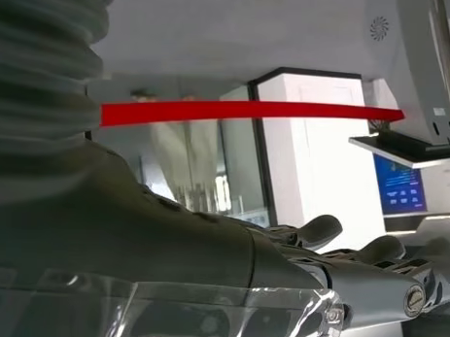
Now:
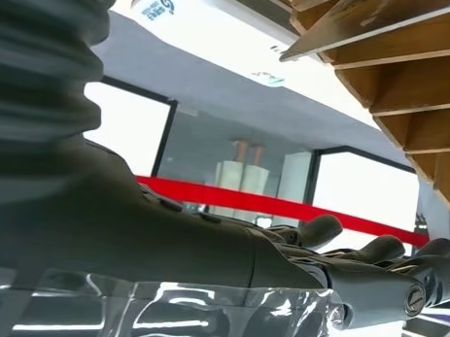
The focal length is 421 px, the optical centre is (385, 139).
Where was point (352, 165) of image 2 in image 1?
[293, 86]
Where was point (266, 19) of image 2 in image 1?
out of view
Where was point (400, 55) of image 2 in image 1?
out of view
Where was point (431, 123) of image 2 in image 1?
out of view
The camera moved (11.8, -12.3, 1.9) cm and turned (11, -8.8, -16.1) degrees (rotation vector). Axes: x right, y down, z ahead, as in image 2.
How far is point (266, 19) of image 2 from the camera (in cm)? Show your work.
Match in image 1: out of view, so can't triangulate
Depth by eye ≈ 26.6 cm
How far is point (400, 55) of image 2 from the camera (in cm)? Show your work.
Match in image 1: out of view, so can't triangulate
Depth by eye ≈ 14.2 cm
